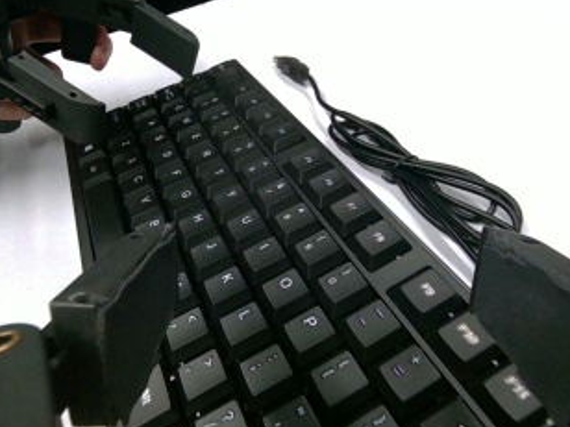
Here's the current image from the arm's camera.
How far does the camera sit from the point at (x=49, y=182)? 10.0 inches
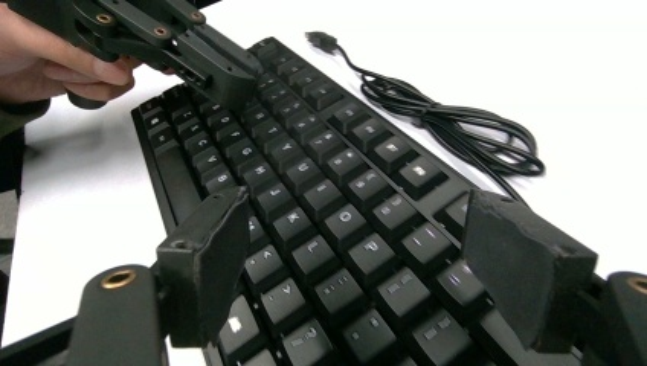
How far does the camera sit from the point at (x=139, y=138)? 8.9 inches
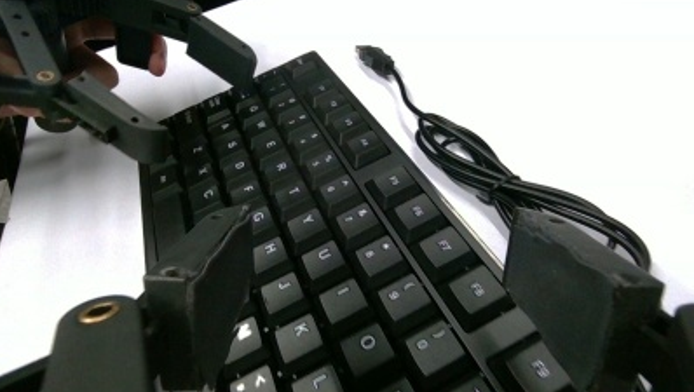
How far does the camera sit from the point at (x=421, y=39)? 10.7 inches
